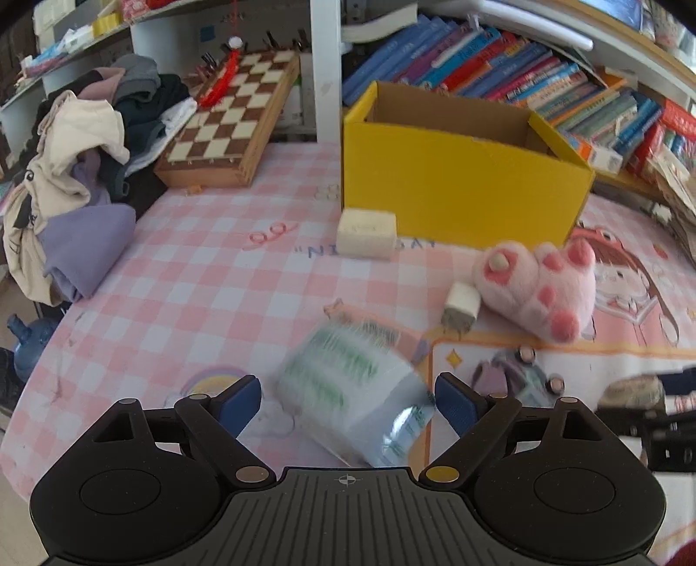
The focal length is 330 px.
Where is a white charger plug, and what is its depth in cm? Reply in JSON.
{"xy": [461, 305], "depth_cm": 23.4}
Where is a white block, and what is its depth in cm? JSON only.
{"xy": [368, 233], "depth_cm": 28.5}
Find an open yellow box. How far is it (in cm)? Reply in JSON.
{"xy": [457, 196], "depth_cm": 27.8}
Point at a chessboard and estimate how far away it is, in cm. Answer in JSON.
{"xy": [231, 126], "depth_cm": 37.2}
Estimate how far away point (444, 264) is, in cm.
30.0
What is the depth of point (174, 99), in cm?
42.7
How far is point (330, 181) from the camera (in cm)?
39.9
